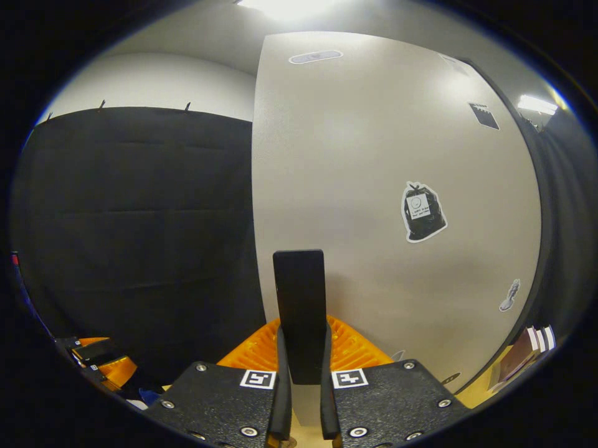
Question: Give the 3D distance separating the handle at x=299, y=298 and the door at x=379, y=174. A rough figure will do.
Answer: 122 mm.

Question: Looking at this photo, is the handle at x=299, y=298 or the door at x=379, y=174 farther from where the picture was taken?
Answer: The door.

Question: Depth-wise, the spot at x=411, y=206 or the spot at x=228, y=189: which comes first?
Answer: The spot at x=411, y=206.

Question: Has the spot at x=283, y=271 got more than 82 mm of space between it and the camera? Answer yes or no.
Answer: Yes.

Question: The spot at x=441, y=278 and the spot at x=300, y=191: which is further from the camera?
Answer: The spot at x=300, y=191.

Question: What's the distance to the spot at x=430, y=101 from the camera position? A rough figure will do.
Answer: 123 mm.

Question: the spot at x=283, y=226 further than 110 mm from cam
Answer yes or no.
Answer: Yes.

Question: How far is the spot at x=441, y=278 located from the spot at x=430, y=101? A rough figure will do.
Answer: 182 mm.

